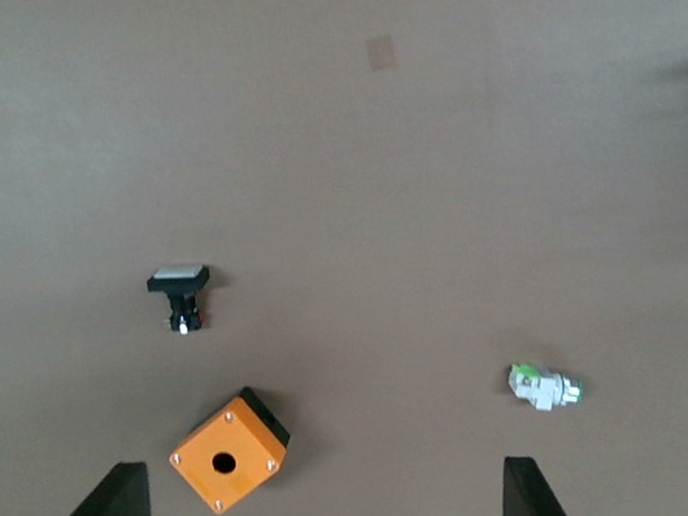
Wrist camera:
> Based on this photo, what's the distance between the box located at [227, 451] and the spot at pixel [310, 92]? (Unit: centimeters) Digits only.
33.1
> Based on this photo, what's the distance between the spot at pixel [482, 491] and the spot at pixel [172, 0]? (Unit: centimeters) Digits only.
55.5
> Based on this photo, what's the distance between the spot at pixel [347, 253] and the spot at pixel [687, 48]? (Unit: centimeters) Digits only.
35.7
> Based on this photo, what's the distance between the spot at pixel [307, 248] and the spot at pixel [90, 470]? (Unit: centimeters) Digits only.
32.3
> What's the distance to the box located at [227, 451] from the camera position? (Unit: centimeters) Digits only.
53.7
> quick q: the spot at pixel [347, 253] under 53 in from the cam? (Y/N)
Y
